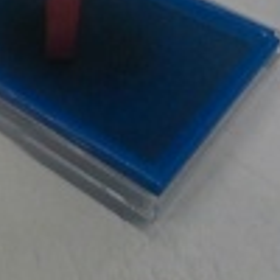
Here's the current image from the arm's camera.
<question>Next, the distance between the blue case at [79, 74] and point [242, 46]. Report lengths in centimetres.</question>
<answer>6.1 cm</answer>
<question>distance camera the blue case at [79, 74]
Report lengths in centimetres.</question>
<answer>22.5 cm</answer>
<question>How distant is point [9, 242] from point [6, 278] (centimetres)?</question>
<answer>1.3 cm</answer>
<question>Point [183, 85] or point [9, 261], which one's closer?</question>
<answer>Point [9, 261]</answer>
